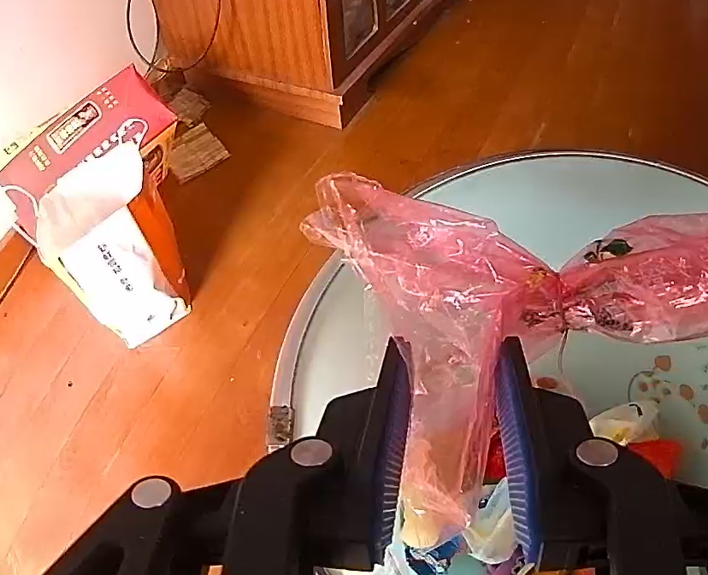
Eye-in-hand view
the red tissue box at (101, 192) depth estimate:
29 inches.
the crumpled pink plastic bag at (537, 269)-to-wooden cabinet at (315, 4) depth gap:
29 inches.
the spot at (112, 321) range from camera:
32 inches.
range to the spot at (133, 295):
31 inches.
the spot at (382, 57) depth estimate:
43 inches.
